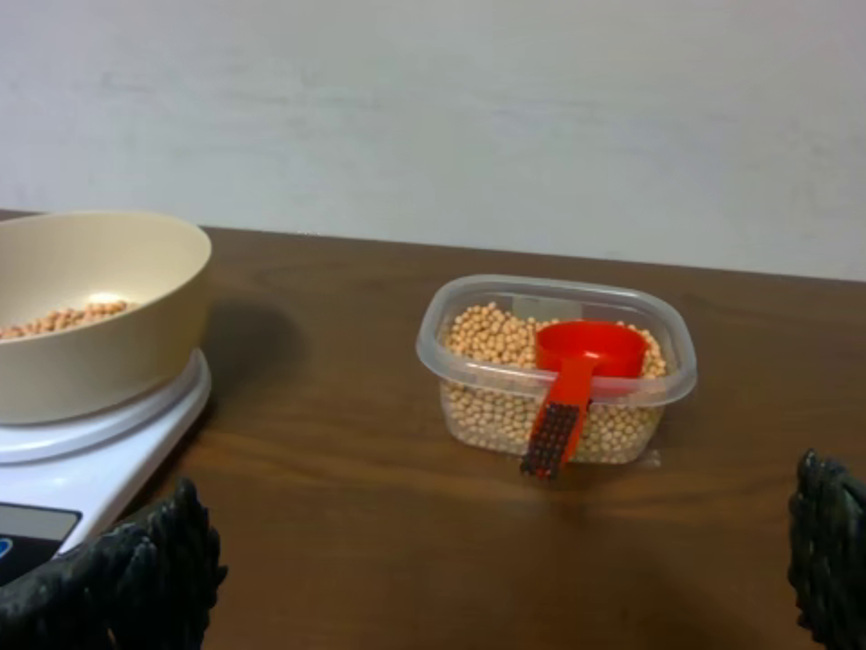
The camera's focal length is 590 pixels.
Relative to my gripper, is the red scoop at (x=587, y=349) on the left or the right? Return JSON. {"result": "right"}
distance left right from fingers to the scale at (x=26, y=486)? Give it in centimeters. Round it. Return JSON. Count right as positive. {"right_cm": -23}
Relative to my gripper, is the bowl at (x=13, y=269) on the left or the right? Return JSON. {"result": "left"}
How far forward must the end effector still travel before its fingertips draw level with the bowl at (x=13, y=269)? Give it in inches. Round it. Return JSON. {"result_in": 11}
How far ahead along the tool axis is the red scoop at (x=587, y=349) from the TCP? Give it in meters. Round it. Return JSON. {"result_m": 0.25}
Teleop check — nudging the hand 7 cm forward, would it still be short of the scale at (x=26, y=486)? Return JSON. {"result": true}
